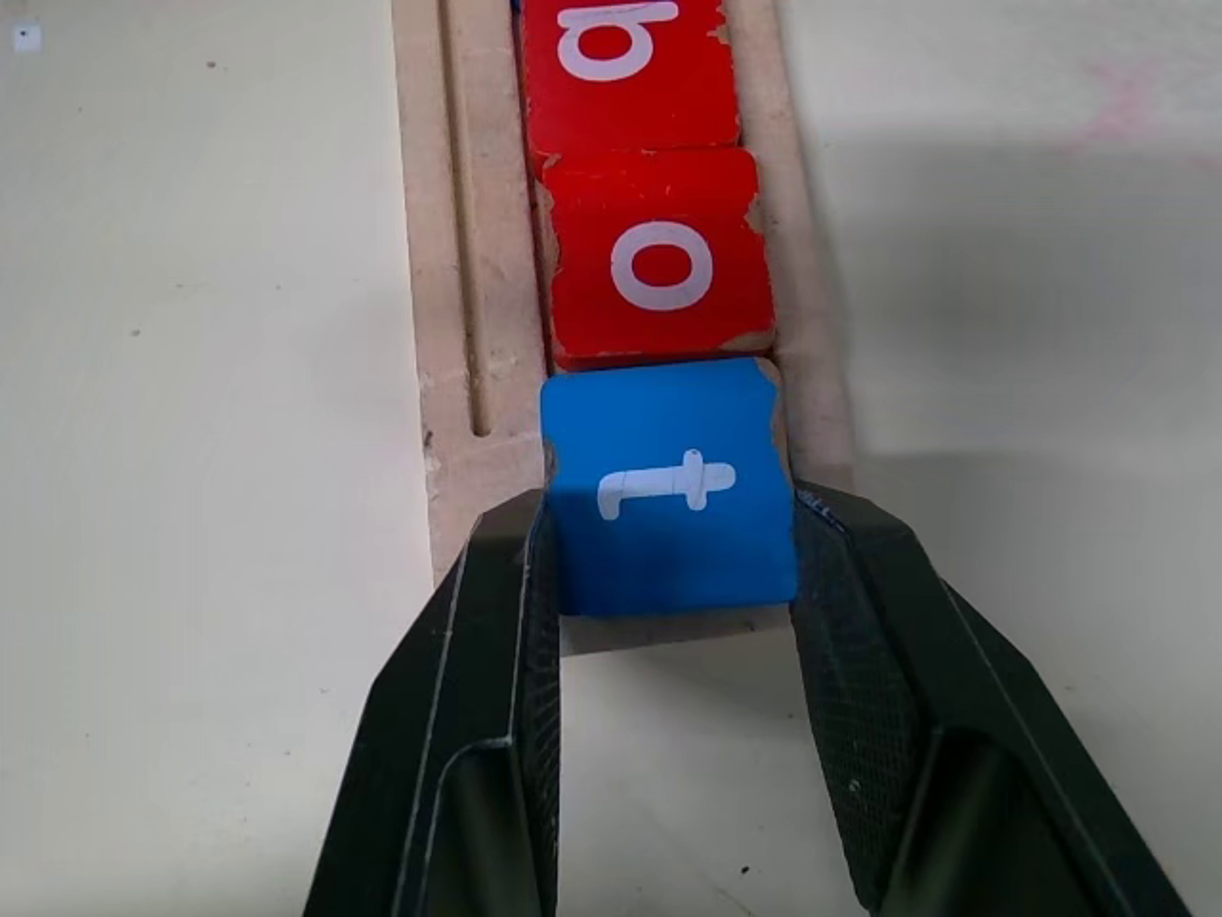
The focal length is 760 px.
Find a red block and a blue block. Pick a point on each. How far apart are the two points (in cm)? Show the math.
Red block: at (659, 277), depth ≈ 10.8 cm
Blue block: at (669, 478), depth ≈ 9.3 cm
Difference in the image plane ≈ 2.8 cm
Depth difference = 10.8 - 9.3 = 1.5 cm
Total distance = sqrt(difference in the image plane^2 + depth difference^2) = sqrt(2.8^2 + 1.5^2) = 3.2 cm
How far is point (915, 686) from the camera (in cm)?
6.2
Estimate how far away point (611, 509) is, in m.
0.093
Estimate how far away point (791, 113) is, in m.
0.129
